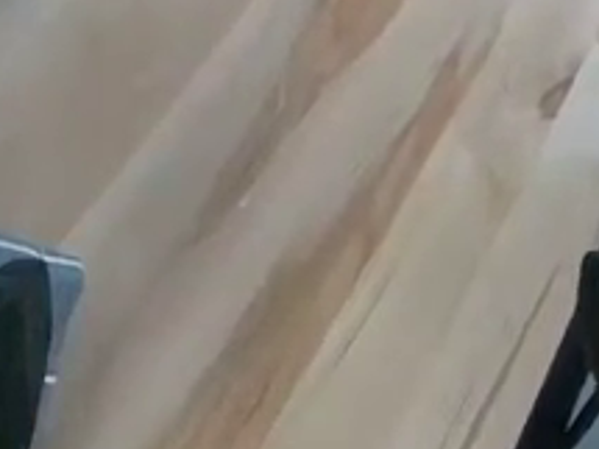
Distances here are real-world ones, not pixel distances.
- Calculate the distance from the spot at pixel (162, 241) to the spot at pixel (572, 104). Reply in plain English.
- The actual distance between the spot at pixel (162, 241) and the spot at pixel (572, 104) is close to 21.0 centimeters.
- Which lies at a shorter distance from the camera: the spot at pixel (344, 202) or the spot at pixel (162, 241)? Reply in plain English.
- In the comparison between the spot at pixel (344, 202) and the spot at pixel (162, 241), the closer to the camera is the spot at pixel (162, 241).
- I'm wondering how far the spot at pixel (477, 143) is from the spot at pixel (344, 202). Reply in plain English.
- Going straight from the spot at pixel (344, 202) to the spot at pixel (477, 143) covers 7.3 centimeters.
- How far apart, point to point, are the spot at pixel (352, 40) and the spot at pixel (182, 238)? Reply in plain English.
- The straight-line distance between the spot at pixel (352, 40) and the spot at pixel (182, 238) is 10.1 centimeters.
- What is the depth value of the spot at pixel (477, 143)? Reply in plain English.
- Along the camera's viewing axis, the spot at pixel (477, 143) is 35.9 centimeters out.
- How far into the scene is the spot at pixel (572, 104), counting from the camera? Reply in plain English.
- From the viewpoint of this photo, the spot at pixel (572, 104) is 39.7 centimeters away.
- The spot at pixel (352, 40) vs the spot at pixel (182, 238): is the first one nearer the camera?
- No.
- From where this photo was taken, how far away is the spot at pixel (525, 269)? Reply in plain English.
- The spot at pixel (525, 269) sits 37.2 centimeters from the camera.
